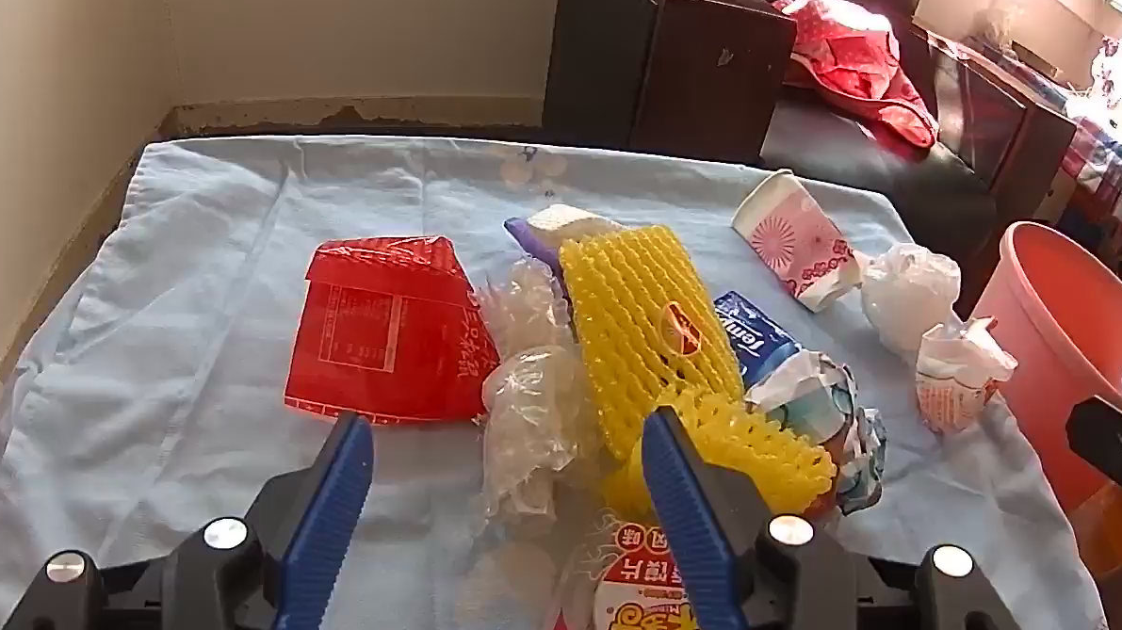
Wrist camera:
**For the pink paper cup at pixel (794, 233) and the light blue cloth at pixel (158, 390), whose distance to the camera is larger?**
the pink paper cup

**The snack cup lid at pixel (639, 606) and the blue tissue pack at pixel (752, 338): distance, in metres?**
roughly 0.136 metres

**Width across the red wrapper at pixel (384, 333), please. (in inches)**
roughly 3.0 inches

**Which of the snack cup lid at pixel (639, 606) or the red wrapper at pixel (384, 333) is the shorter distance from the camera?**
the snack cup lid

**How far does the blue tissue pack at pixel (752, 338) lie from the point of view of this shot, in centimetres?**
roughly 23.8 centimetres

